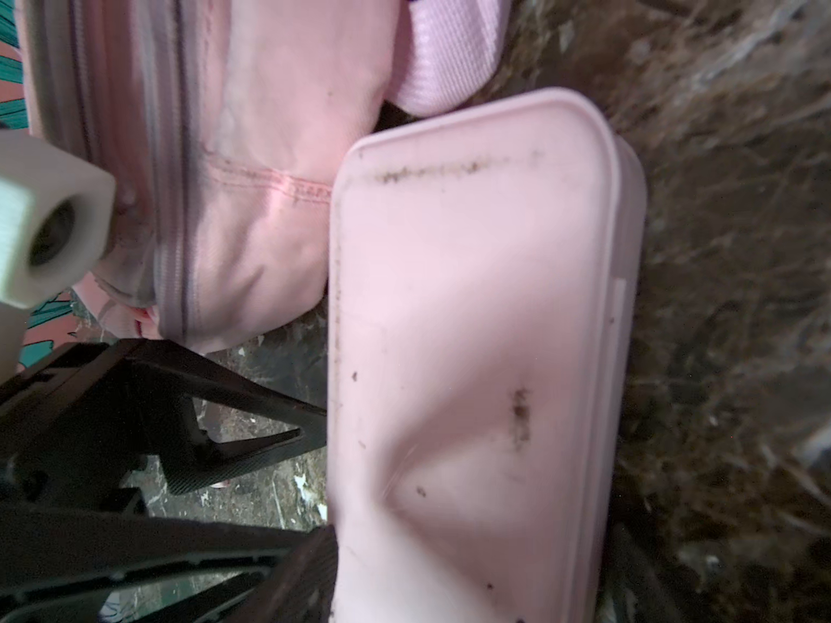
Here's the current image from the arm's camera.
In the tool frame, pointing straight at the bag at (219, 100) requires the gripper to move up.
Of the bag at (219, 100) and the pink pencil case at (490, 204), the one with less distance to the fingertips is the pink pencil case.
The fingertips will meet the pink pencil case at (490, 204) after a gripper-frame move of 0.6 cm right, 7.6 cm up and 2.1 cm forward.
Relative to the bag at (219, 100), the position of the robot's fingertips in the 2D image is lower.
